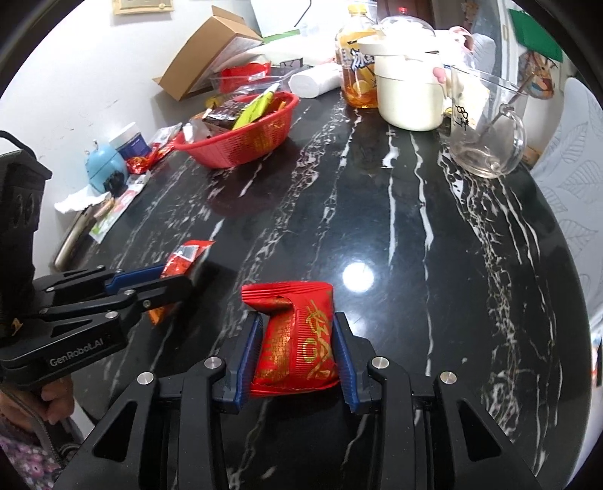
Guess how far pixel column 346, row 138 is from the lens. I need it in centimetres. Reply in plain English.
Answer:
Pixel column 346, row 138 has a depth from the camera of 26.4cm.
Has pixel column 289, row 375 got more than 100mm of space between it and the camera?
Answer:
No.
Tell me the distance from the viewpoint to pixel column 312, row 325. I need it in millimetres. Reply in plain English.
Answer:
From the lens, pixel column 312, row 325 is about 98mm away.
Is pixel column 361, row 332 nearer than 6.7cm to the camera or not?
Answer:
No.
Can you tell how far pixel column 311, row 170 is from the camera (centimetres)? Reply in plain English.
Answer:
Relative to the camera, pixel column 311, row 170 sits at a depth of 23.4cm.
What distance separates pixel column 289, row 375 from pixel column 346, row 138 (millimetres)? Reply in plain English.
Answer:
Measured point to point, pixel column 289, row 375 and pixel column 346, row 138 are 276mm apart.
